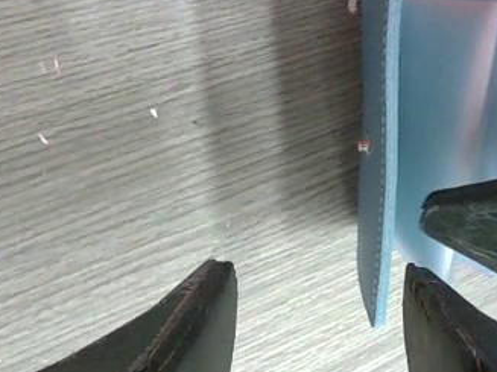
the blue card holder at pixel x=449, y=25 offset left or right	Right: 4.0 cm
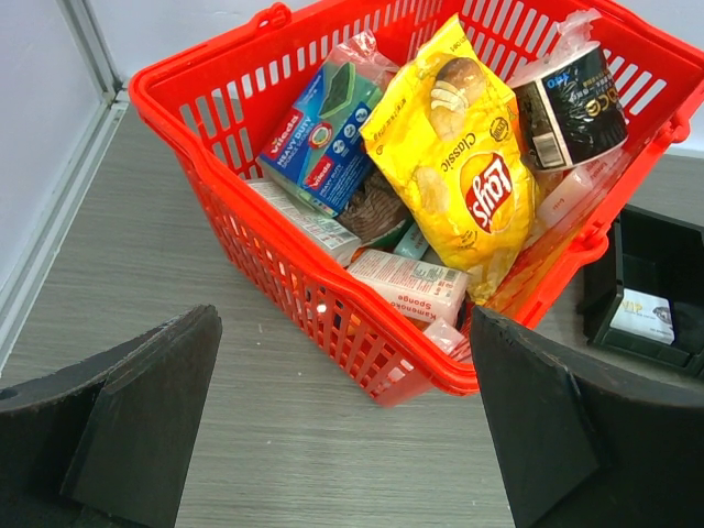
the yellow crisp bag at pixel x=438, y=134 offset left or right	Right: 8.5 cm
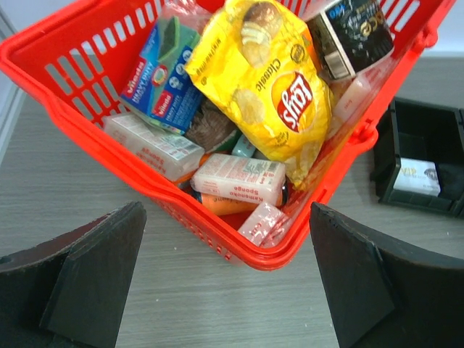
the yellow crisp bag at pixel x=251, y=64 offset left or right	Right: 2.9 cm
